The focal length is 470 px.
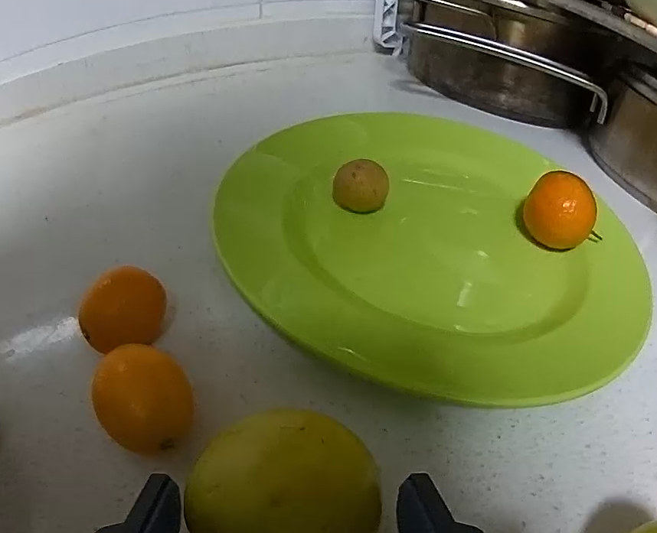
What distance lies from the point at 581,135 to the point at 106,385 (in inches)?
16.81

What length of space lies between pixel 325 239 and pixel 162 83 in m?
0.285

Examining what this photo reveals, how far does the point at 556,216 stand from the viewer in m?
0.208

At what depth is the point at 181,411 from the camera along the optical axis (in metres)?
0.132

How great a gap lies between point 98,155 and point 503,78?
0.317m

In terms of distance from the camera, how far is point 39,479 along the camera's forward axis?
126 mm

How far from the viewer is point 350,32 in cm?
47.0

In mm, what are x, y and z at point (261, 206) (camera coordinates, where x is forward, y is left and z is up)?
(222, 31, 29)

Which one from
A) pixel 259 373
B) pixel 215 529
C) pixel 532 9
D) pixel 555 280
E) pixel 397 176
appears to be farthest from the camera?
pixel 532 9

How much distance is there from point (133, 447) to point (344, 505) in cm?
7.2

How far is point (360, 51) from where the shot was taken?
489 millimetres

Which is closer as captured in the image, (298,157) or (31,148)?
(298,157)

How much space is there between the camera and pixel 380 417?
6.17 inches

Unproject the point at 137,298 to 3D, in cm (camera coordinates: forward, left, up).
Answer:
(16.0, 6.9, -1.0)

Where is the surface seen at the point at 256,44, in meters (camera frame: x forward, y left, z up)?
(0.435, 0.067, 0.227)

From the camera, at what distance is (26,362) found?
0.534ft

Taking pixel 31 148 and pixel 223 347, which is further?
pixel 31 148

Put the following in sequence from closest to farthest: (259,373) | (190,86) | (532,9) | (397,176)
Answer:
(259,373), (397,176), (532,9), (190,86)

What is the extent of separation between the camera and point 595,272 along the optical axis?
209 mm

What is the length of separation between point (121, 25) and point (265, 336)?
14.37 inches

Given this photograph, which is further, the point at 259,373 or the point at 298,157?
the point at 298,157

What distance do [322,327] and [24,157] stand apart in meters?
0.286

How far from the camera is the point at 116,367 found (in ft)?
0.435
